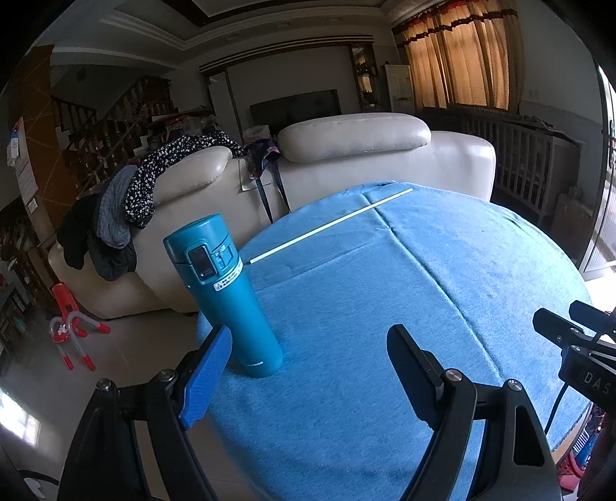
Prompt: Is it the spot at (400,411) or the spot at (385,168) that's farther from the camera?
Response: the spot at (385,168)

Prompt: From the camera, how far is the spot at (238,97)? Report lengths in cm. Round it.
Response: 347 centimeters

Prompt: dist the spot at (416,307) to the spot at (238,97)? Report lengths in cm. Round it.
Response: 470 centimeters

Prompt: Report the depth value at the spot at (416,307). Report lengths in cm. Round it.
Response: 34 centimeters

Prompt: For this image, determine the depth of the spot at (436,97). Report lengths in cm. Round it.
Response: 269 centimeters

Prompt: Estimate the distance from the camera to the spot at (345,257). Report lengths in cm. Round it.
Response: 48 centimeters

